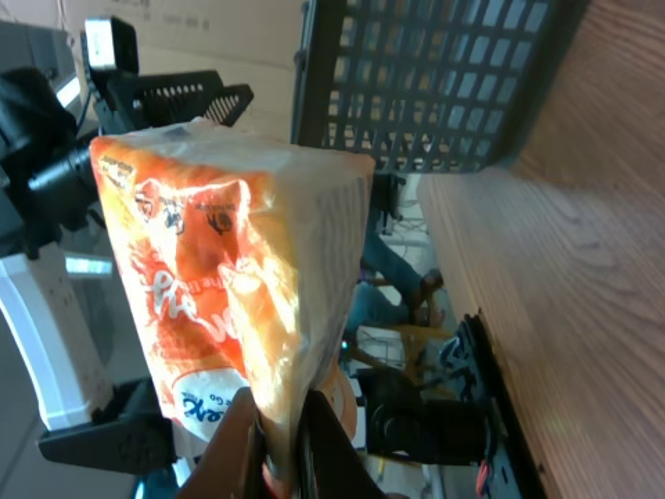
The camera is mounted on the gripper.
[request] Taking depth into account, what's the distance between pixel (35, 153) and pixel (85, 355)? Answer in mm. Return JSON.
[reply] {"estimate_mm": 201}
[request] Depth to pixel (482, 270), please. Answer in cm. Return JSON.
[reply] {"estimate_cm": 61.1}
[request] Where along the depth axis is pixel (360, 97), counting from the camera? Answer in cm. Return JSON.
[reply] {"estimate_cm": 48.1}
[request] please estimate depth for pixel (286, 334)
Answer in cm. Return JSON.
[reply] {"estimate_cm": 8.0}
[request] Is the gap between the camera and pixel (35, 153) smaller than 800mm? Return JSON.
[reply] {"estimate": true}
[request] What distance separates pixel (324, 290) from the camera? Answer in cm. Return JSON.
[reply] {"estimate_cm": 8.6}
